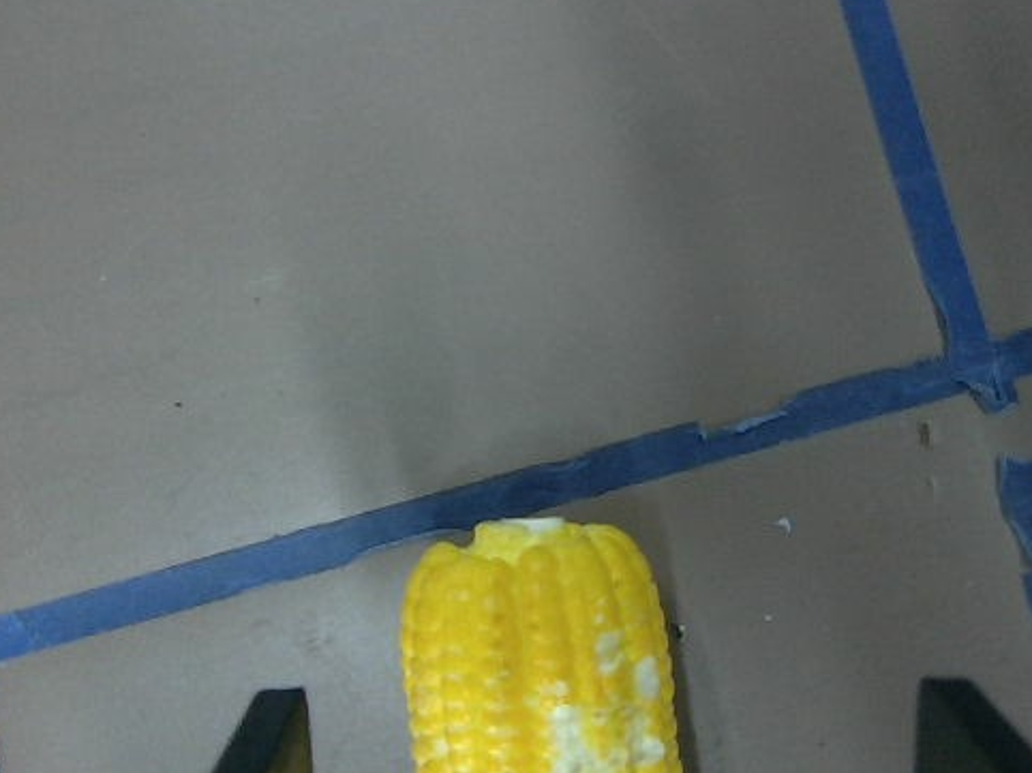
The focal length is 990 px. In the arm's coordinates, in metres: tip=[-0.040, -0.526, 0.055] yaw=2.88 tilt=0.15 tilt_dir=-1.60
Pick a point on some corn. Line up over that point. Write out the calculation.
Corn: pixel (538, 686)
Where the gripper would land: (602, 686)
Gap right in the picture ~ -0.010 m
Gap up in the picture ~ 0.000 m
Picture right, in the arm's axes = (cos(yaw), sin(yaw)) = (cos(2.88), sin(2.88)) = (-0.966, 0.259)
Picture up, in the arm's axes = (-sin(yaw), cos(yaw)) = (-0.259, -0.966)
Move = gap right * picture right + gap up * picture up = -0.010 * (-0.966, 0.259) + 0.000 * (-0.259, -0.966) = (0.010, -0.003) m
Goal = tip + move = (-0.040, -0.526) + (0.010, -0.003) = (-0.030, -0.529) m
Length of the move = sqrt(0.010**2 + (-0.003)**2) = 0.010 m
Lined up before moving (within 0.02 m)? 0.010 < 0.02, so yes
